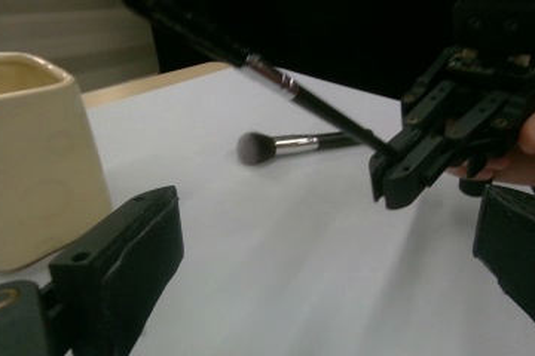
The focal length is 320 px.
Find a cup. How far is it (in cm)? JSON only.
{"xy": [43, 189], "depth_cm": 18.6}
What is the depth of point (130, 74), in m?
1.606
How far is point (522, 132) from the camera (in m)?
0.166
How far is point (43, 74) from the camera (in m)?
0.206
